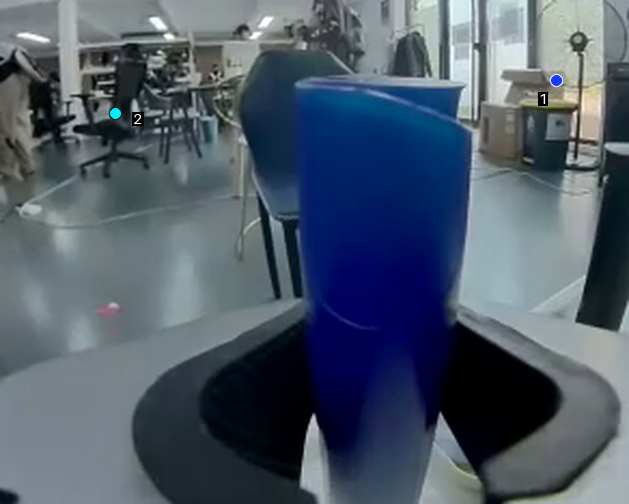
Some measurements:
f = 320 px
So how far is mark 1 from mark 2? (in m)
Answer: 4.03
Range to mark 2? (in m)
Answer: 2.53
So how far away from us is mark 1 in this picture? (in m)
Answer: 2.15
